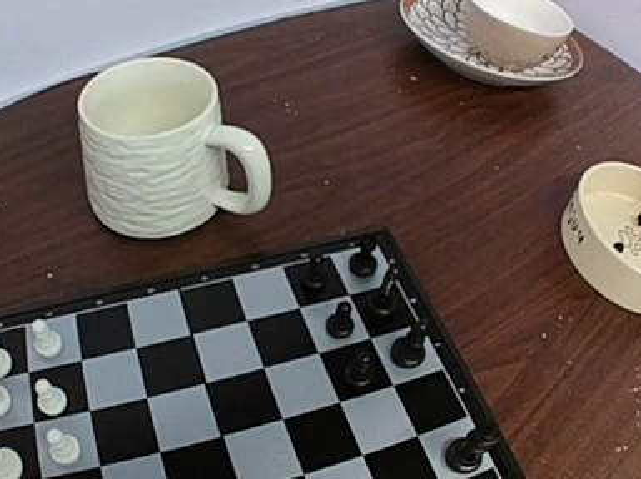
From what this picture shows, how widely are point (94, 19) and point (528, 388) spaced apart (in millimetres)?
488

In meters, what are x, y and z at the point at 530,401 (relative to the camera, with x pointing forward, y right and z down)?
(0.314, 0.127, 0.097)

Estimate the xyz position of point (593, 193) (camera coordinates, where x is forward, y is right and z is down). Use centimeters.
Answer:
(42.8, 22.7, -3.9)

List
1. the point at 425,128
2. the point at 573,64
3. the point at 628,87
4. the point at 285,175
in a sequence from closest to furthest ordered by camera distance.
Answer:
the point at 285,175 < the point at 425,128 < the point at 573,64 < the point at 628,87

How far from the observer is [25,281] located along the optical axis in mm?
330

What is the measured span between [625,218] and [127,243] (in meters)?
0.39

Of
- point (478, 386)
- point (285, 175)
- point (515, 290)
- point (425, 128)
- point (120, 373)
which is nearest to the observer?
point (120, 373)

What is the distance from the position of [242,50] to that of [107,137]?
26.9 centimetres

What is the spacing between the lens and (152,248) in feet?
1.18

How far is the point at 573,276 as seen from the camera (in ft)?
1.26

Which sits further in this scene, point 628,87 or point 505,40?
point 628,87

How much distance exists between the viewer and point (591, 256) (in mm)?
373

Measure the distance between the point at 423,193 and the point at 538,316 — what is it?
12.8 cm

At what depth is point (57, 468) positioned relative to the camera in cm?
24.1

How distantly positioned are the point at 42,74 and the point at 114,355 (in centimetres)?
33.6

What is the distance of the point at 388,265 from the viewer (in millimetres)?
351

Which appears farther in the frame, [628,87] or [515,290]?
[628,87]

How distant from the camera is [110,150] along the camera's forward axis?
0.31 m

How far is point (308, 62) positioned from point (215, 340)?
327 mm

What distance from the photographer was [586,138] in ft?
1.65

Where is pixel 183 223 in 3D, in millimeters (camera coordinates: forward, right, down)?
(361, -90, -11)

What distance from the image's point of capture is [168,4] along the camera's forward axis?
0.52m

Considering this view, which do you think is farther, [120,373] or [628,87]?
[628,87]
